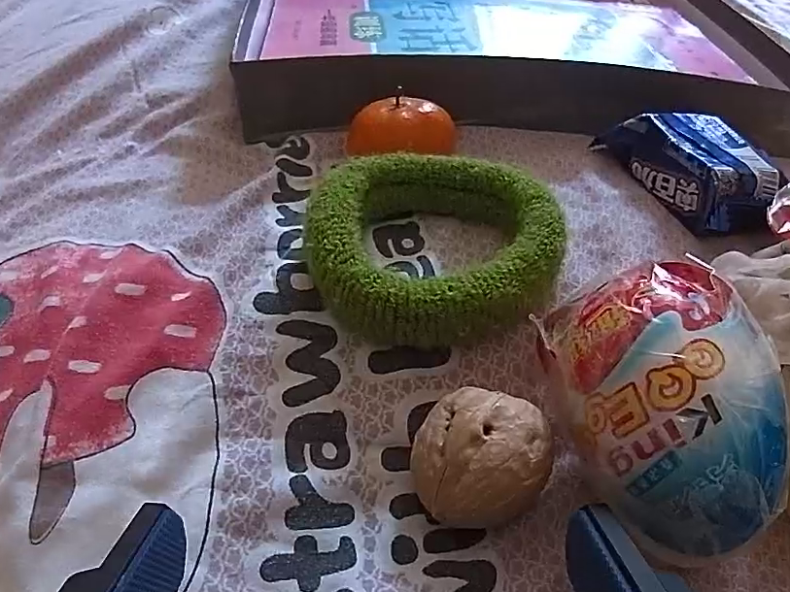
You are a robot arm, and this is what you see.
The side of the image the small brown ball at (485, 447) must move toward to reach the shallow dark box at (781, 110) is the right.
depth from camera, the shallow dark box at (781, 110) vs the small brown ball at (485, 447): farther
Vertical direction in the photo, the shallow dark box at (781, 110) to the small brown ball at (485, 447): down.
